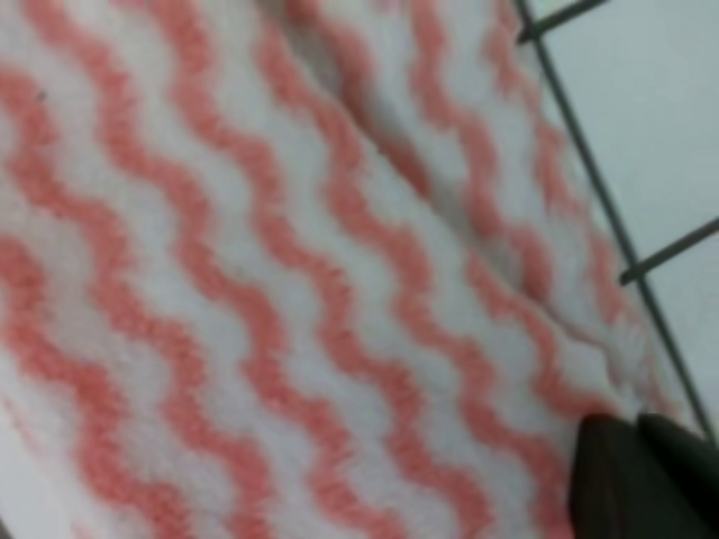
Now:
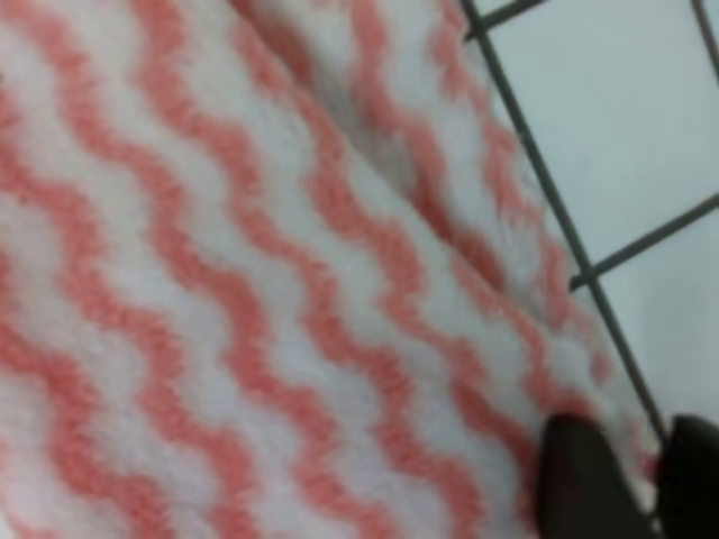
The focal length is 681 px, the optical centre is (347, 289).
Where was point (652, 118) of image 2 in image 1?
[660, 134]
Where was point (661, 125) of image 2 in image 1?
[669, 140]
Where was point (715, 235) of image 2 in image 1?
out of view
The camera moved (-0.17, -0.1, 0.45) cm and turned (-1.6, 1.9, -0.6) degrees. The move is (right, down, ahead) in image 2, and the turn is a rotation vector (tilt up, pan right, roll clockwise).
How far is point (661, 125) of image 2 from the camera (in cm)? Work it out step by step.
Match in image 1: (669, 140)
Lens distortion: small
Without the rotation = (669, 140) rotated by (1.6, -1.9, 0.6) degrees = (645, 126)
Disparity in x = 645 - 661 = -16 px
Pixels from centre = 645 - 347 = 298 px
Depth = (focal length * move right - pixels from centre * move ahead) / disparity = (681 * (-0.17) - 298 * 0.45) / (-16) = (-115.77 - 134.1) / (-16) = -249.87 / (-16) = 15.6 cm
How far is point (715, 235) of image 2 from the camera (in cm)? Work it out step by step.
Match in image 1: out of view, so can't triangulate
Depth by eye ~ 16.1 cm
